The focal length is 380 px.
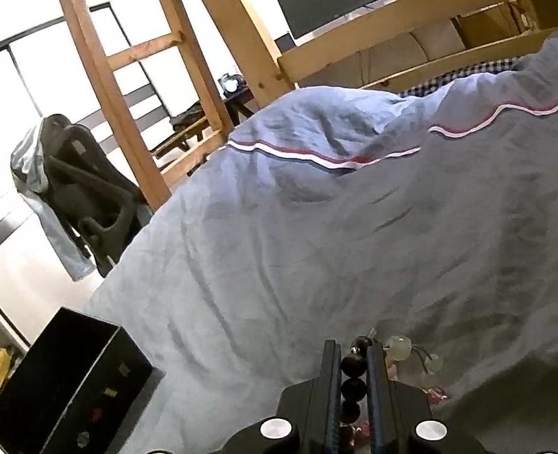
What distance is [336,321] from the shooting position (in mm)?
258

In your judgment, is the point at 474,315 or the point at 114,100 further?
the point at 114,100

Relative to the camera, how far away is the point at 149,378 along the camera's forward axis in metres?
0.348

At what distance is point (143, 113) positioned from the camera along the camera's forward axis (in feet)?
8.509

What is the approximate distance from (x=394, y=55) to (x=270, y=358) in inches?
75.16

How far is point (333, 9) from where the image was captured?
1662 mm

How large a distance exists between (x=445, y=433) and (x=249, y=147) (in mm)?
512

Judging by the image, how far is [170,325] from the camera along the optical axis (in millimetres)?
392

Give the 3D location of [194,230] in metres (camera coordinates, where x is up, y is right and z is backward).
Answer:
(-0.003, -0.103, -0.466)

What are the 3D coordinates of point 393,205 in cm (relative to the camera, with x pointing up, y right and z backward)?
(2.0, 9.9, -32.9)

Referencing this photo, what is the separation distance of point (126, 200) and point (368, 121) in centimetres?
118.8

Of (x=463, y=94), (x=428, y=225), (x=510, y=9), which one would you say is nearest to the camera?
(x=428, y=225)

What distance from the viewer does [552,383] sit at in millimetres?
117

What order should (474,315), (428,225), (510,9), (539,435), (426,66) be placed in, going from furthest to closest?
(510,9) > (426,66) > (428,225) > (474,315) > (539,435)

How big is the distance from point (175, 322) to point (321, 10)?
1.780m

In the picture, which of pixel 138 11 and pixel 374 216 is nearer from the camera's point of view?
pixel 374 216

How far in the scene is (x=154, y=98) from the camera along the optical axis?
2683 millimetres

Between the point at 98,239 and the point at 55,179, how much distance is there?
304 millimetres

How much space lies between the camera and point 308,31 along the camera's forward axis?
1.798m

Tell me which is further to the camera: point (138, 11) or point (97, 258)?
point (138, 11)

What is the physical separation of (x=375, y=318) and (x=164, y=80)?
2823 mm

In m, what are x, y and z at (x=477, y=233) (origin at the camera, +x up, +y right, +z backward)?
(-0.003, 0.127, -0.226)

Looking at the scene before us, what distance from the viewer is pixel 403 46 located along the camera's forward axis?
1.765 m
